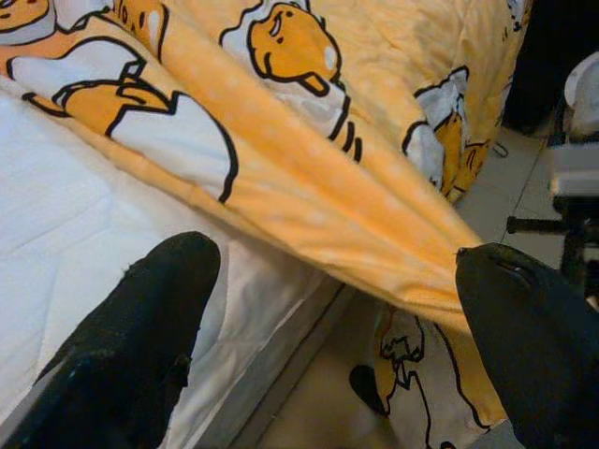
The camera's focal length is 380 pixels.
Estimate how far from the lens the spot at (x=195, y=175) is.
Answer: 28.5 centimetres
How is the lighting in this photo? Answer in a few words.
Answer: Dim indoor light, with some shadowy areas
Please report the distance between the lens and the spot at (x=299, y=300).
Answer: 38.9 centimetres
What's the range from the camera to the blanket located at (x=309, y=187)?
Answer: 28.9 centimetres
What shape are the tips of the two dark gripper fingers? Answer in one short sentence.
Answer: The tips of the gripper fingers are rounded.
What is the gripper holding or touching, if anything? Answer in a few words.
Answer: The edge of the yellow-orange cartoon-print fabric
